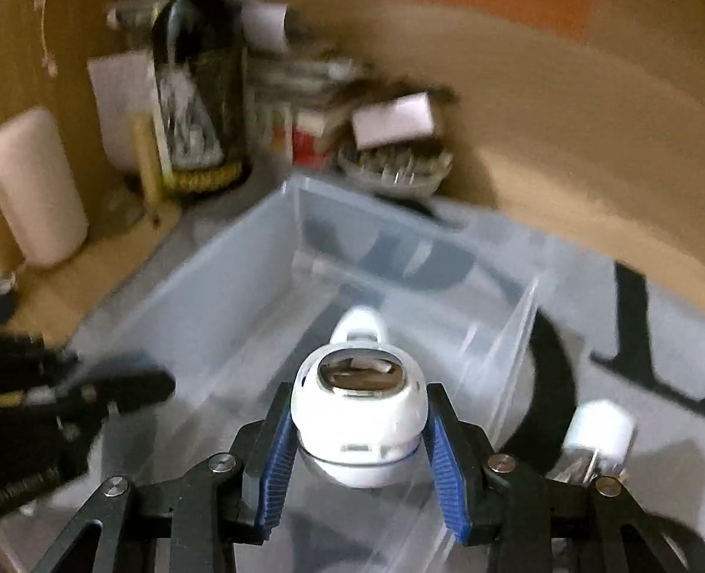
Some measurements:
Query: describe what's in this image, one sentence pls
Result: A black gripper with blue pads holds a small rounded white object over a clear plastic bin, with a dark bottle and assorted clutter on the surface behind it.
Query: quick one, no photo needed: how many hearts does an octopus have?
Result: Three hearts
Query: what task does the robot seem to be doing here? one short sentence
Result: It seems to be picking a white object out of a clear bin or placing it in.
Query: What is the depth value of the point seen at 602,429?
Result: approximately 157mm
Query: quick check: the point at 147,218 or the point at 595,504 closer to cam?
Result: the point at 595,504
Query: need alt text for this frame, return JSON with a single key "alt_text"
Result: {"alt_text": "Wrist camera view of a black and blue gripper holding a glossy white object above a translucent plastic bin on a cluttered surface"}
